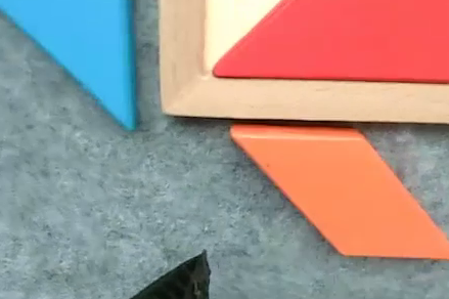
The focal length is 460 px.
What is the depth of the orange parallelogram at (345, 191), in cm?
12.0
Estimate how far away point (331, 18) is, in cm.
10.5
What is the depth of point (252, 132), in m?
0.119
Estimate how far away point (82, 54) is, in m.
0.110
